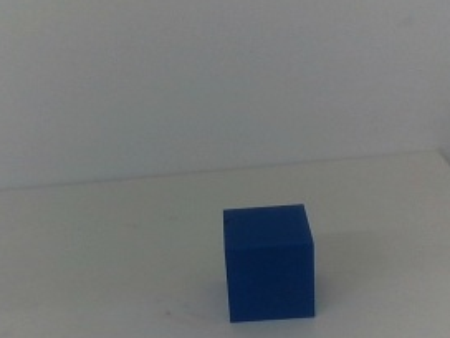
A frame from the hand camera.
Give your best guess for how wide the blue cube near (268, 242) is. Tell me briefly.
The blue cube near (268, 242) is approximately 0.050 metres in width.
